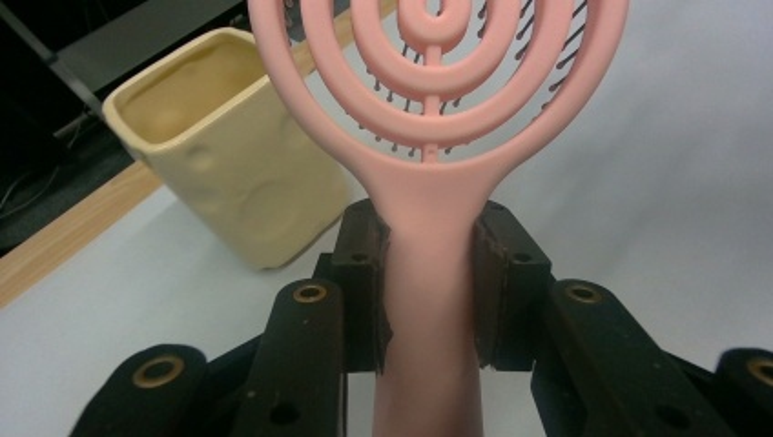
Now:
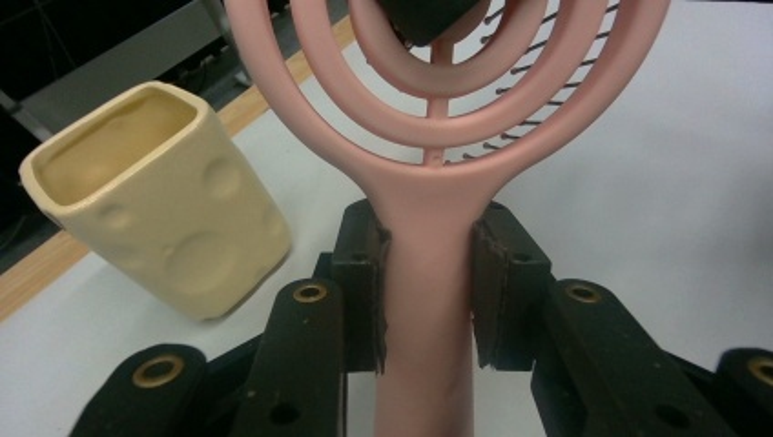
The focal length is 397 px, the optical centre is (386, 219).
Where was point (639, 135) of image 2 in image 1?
[712, 113]
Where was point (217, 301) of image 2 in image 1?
[278, 251]
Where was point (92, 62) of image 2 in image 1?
[125, 16]
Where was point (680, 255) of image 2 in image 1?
[754, 237]
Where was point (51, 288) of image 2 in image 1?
[110, 231]
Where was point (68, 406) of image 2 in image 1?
[134, 340]
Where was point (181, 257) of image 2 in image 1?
[252, 204]
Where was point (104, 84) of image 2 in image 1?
[137, 39]
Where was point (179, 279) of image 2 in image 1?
[248, 226]
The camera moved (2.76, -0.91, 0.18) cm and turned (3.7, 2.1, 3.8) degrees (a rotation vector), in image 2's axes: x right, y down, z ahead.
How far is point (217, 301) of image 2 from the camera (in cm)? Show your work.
Same point in image 1: (278, 251)
Lens distortion: small
Corrected for the turn = (278, 251) rotated by (-3.7, -2.1, -3.8) degrees = (265, 285)
Parallax in x = 265 - 217 = 48 px
Pixels from centre = 265 - 386 = -121 px
Depth = (focal length * move right - pixels from centre * move ahead) / parallax = (397 * 2.76 - (-121) * 0.18) / 48 = (1095.72 - (-21.78)) / 48 = 1117.5 / 48 = 23.3 cm
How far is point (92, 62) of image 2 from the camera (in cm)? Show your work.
Same point in image 1: (125, 16)
Lens distortion: small
Corrected for the turn = (125, 16) rotated by (-3.7, -2.1, -3.8) degrees = (100, 61)
Parallax in x = 100 - 92 = 8 px, too small to triangulate
Estimated depth ≈ 133.6 cm
